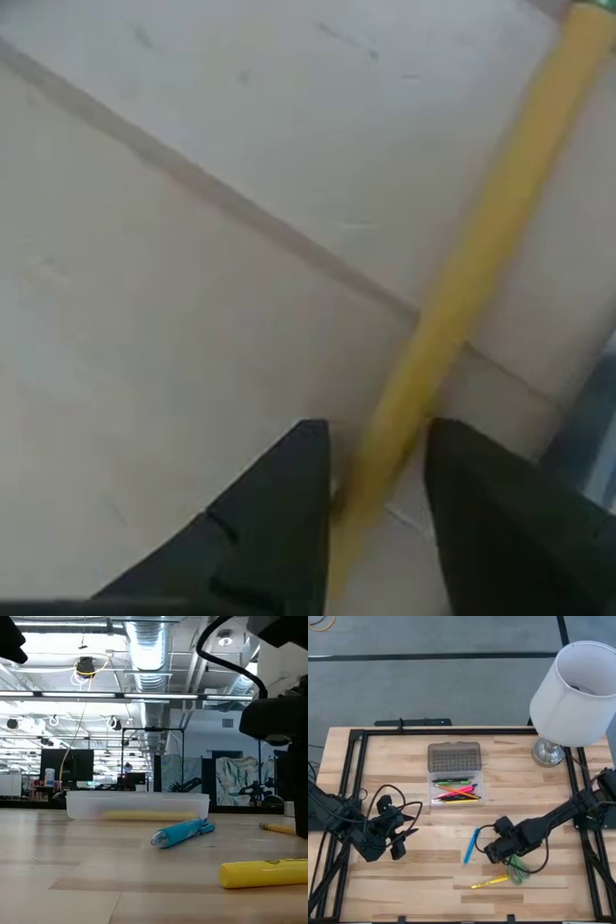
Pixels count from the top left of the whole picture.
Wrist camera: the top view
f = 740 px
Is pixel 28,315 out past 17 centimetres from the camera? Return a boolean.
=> False
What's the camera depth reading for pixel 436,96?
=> 10.4 centimetres
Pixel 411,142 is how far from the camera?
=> 10.5 centimetres
